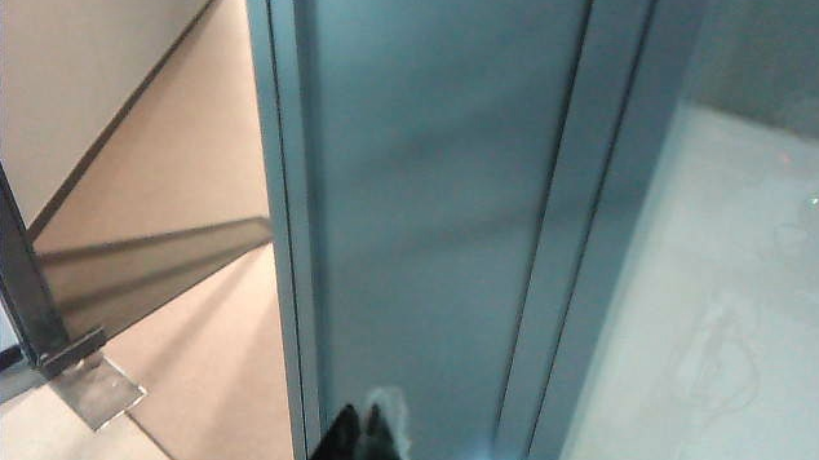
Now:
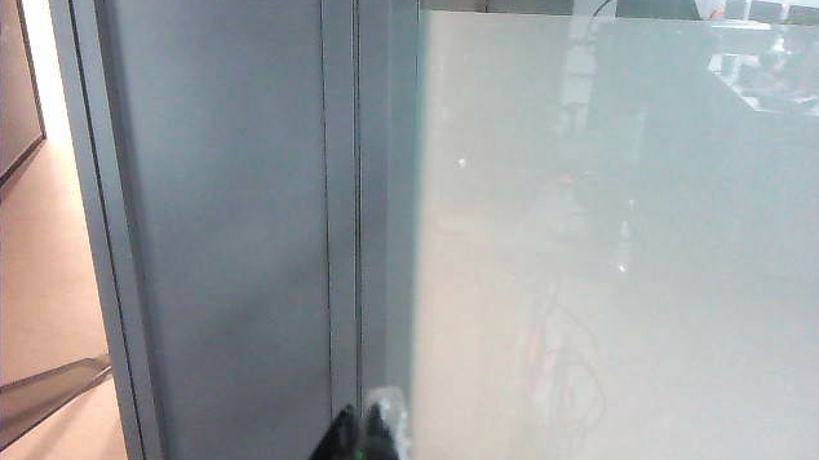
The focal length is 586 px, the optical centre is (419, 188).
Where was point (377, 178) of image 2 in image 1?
[594, 315]
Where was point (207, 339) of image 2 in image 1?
[374, 364]
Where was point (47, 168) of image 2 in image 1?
[232, 12]
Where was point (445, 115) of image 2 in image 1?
[697, 248]
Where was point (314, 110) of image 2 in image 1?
[529, 216]
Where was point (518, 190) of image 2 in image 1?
[776, 362]
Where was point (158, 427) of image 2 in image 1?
[321, 408]
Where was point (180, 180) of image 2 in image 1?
[365, 227]
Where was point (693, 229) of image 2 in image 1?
out of view
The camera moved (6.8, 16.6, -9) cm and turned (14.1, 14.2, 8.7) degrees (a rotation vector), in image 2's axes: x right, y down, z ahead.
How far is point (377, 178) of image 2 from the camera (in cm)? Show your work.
In image 1: (594, 315)
Lens distortion: small
Without the rotation = (594, 315) rotated by (-14.1, -14.2, -8.7) degrees = (480, 449)
Shift in y = 449 - 178 = 271 px
Pixels from centre = 449 - 188 = 261 px
Depth = (focal length * move down - pixels from centre * move ahead) / shift = (586 * 16.6 - 261 * (-9)) / 271 = (9727.6 - (-2349)) / 271 = 12076.6 / 271 = 44.6 cm
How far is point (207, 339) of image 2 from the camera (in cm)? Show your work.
In image 1: (374, 364)
Lens distortion: small
Without the rotation = (374, 364) rotated by (-14.1, -14.2, -8.7) degrees = (252, 570)
Shift in y = 570 - 339 = 231 px
Pixels from centre = 570 - 188 = 382 px
Depth = (focal length * move down - pixels from centre * move ahead) / shift = (586 * 16.6 - 382 * (-9)) / 231 = (9727.6 - (-3438)) / 231 = 13165.6 / 231 = 57.0 cm
